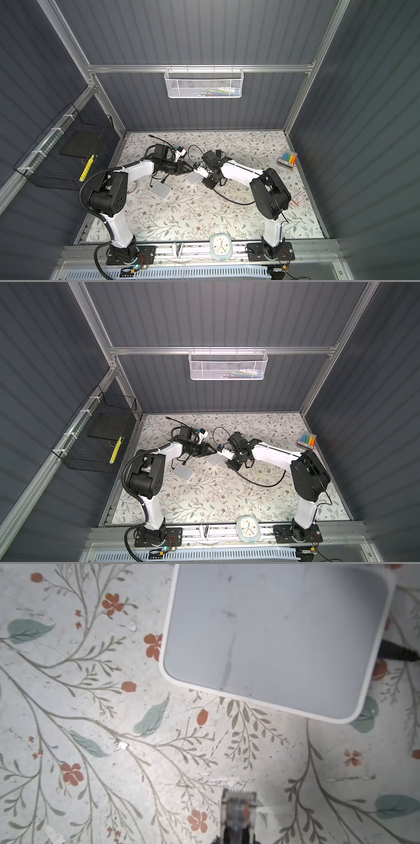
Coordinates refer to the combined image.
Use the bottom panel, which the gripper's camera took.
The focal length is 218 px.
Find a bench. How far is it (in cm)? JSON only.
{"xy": [38, 742], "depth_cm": 14.3}
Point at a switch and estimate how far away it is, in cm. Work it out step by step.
Location: (272, 632)
Edges: (168, 605), (378, 650)
Size in pixels = √((378 − 168)² + (650 − 605)²) = 215 px
Real size ≈ 10.3 cm
Depth = focal length × real size ÷ size in pixels = 218 × 10.3 ÷ 215 = 10.4 cm
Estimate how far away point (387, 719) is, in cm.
12.6
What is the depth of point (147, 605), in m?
0.130
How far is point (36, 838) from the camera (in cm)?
15.0
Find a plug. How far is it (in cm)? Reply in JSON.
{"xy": [238, 812], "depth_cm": 7.3}
